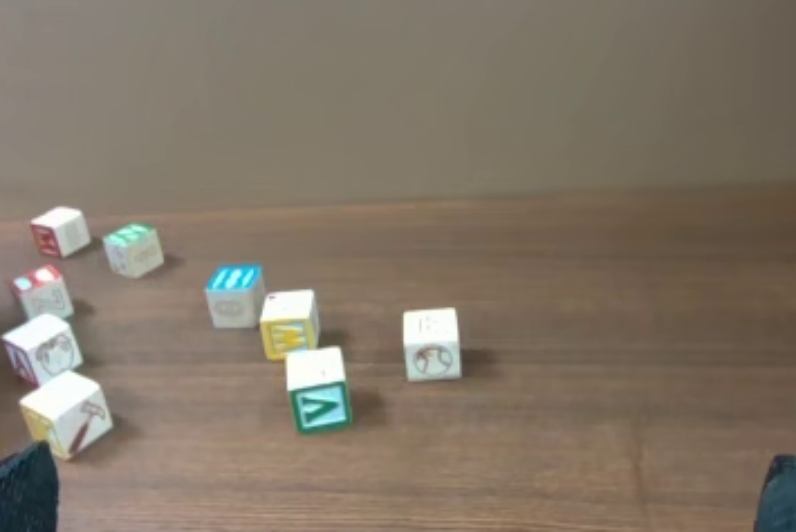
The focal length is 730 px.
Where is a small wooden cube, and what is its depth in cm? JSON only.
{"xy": [63, 407], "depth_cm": 36.8}
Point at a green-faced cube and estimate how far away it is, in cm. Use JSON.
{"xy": [133, 245], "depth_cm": 54.8}
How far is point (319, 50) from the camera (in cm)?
58.5
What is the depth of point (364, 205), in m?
0.631
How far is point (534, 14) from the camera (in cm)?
55.8
